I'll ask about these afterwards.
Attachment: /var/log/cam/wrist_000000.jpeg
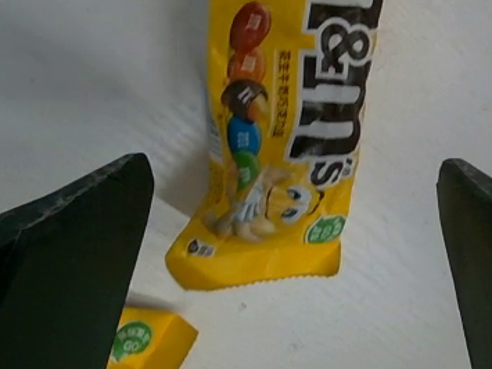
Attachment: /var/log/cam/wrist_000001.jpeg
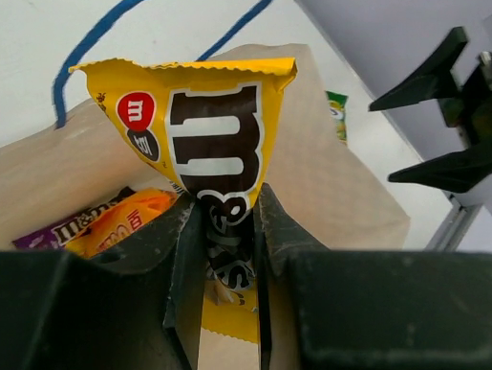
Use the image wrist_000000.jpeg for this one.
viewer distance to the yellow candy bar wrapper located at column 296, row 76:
16.1 centimeters
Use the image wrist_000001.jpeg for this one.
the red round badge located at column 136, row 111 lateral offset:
left: 3.1 centimeters
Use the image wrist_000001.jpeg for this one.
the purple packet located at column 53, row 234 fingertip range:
30.3 centimeters
